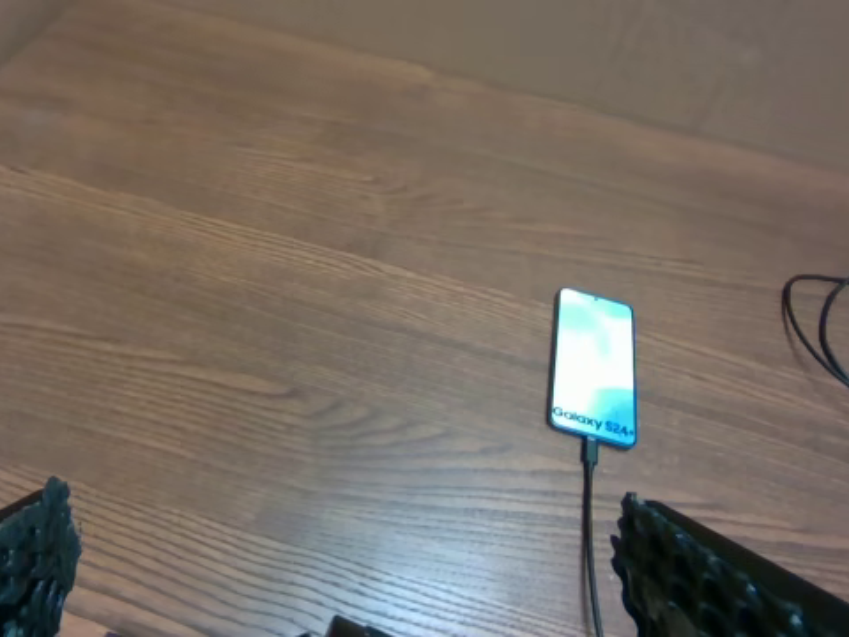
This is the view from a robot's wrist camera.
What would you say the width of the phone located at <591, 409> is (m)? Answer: About 0.078 meters.
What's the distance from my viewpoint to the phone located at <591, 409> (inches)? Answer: That's 19.6 inches.
